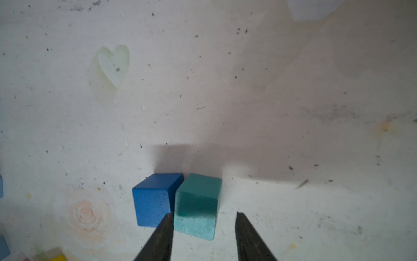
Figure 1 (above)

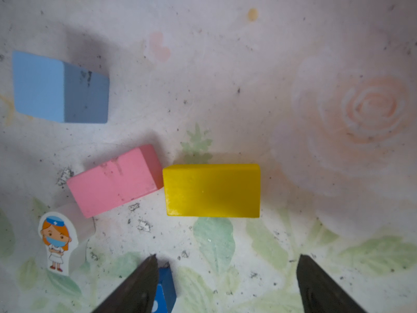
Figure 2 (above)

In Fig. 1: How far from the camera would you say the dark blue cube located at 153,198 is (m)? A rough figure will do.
0.11
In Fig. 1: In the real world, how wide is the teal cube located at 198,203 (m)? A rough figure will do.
0.03
